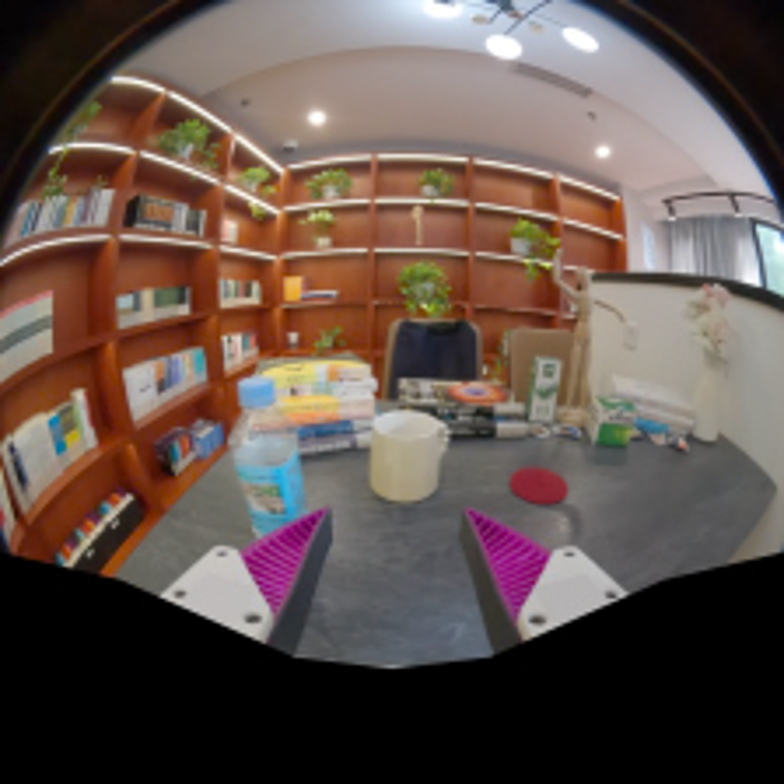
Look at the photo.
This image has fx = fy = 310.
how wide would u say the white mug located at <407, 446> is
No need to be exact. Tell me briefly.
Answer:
3 in or so.
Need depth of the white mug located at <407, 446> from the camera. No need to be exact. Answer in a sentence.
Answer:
It's roughly 13 in from the lens.
